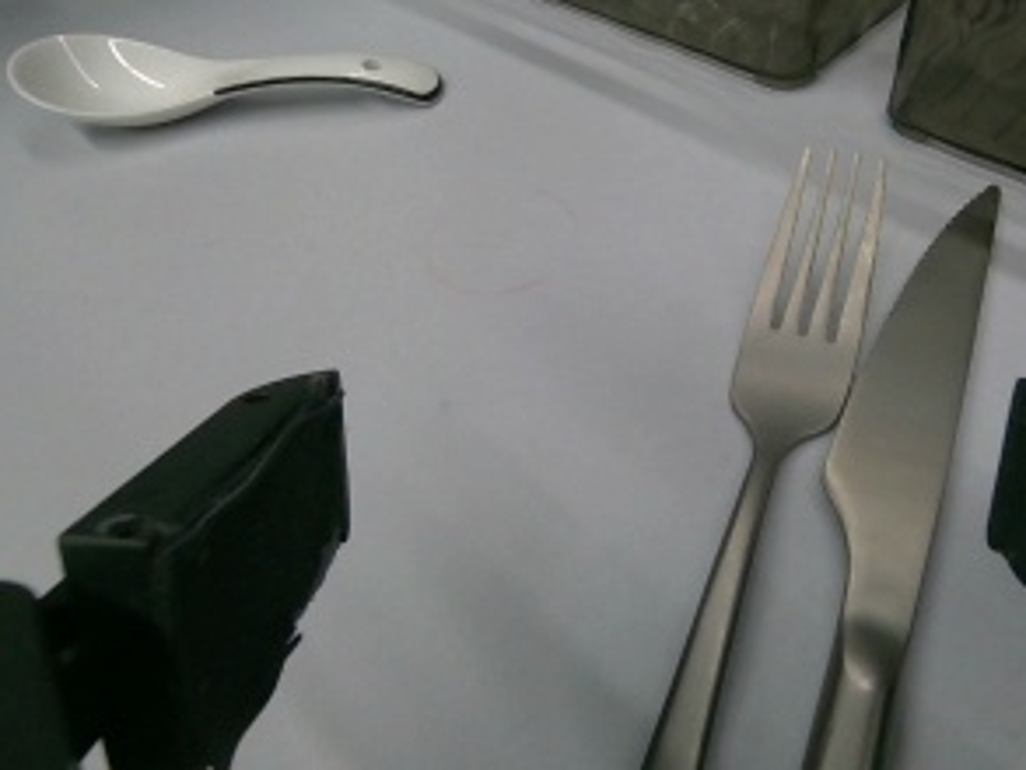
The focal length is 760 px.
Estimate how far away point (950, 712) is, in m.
0.115
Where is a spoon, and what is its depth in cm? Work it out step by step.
Pixel: (197, 78)
Edge pixels: (8, 82), (439, 82)
Size in the image = 439 − 8 = 431 px
Actual size ≈ 13.4 cm
Depth = focal length × actual size / size in the image = 760 × 13.4 / 431 = 23.6 cm
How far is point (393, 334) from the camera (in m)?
0.178
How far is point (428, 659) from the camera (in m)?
0.131
